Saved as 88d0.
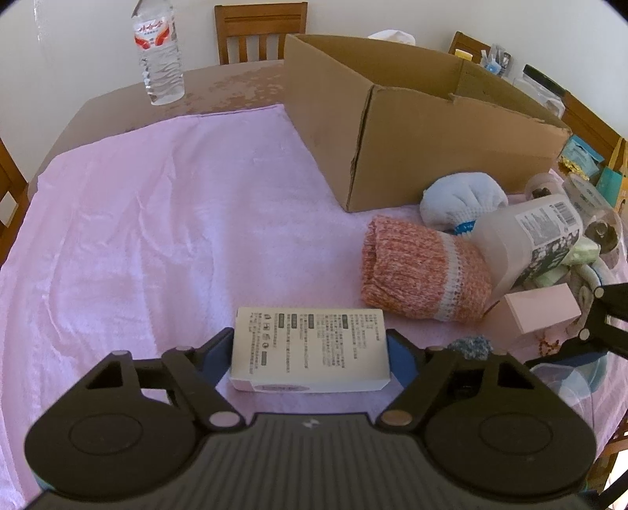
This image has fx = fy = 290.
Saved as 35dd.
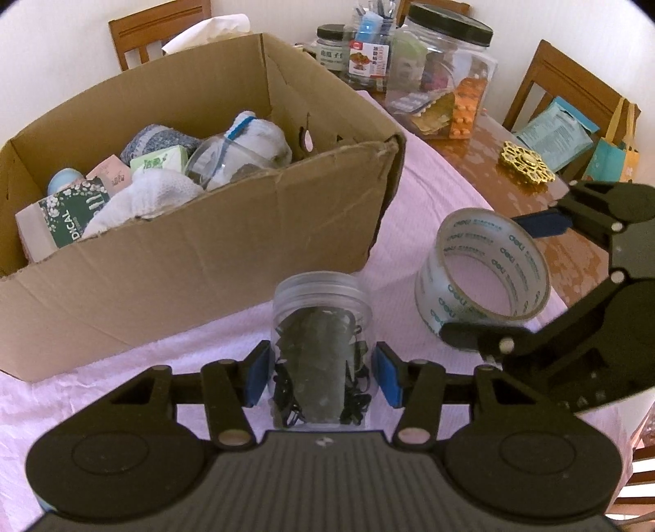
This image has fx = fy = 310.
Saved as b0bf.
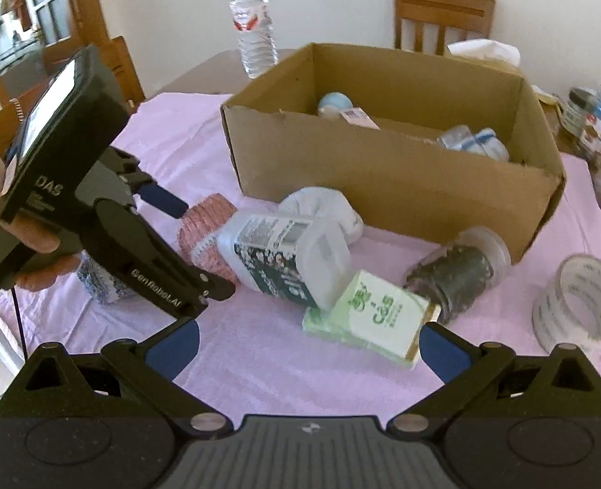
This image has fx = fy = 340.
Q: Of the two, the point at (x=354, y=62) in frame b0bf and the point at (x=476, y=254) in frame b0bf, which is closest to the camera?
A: The point at (x=476, y=254) in frame b0bf
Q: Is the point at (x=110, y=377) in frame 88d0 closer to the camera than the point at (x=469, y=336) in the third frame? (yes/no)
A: Yes
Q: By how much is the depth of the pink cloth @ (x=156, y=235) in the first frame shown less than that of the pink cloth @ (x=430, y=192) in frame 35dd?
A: 52 mm
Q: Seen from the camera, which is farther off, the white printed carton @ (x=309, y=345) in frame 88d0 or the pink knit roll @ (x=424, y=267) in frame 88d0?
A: The pink knit roll
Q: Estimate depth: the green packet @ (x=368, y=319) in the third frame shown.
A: 204 mm
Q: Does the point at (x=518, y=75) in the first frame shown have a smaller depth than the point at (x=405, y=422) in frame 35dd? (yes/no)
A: No
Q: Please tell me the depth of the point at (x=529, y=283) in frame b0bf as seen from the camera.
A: 247 mm
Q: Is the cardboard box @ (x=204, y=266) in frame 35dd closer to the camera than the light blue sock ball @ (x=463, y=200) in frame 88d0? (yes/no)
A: Yes
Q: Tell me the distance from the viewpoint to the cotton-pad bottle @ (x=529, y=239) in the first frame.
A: 133 mm
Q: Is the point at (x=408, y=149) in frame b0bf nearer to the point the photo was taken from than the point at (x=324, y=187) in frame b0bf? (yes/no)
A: Yes
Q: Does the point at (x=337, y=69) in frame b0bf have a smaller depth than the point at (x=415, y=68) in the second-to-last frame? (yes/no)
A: No
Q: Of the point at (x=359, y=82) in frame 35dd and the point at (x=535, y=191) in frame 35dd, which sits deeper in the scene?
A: The point at (x=359, y=82) in frame 35dd
